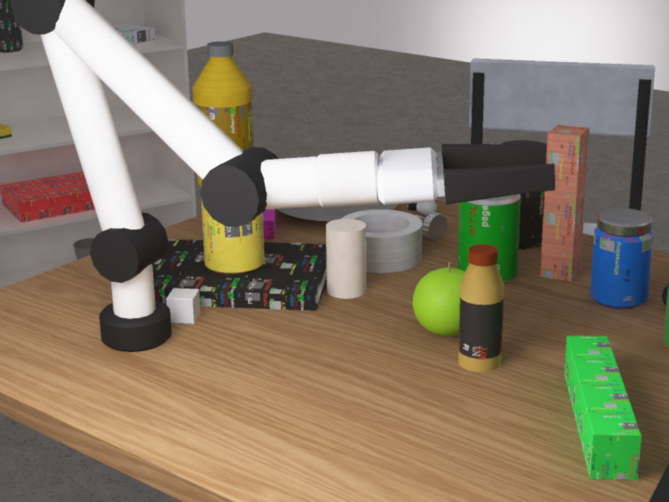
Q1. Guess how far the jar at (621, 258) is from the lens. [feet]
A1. 4.5

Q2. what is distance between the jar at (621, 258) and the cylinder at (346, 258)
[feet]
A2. 1.0

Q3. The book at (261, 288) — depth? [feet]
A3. 4.7

